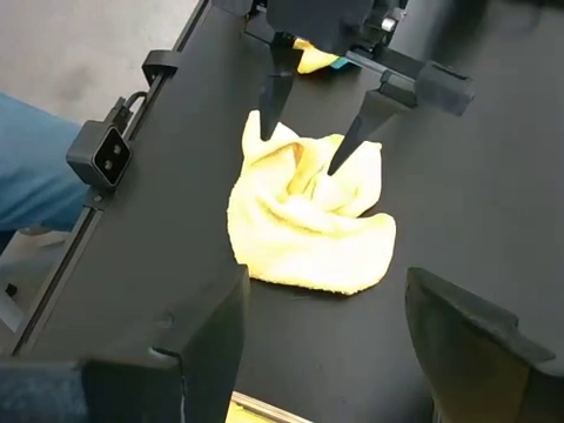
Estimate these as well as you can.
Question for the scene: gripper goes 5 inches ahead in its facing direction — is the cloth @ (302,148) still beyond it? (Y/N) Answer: Y.
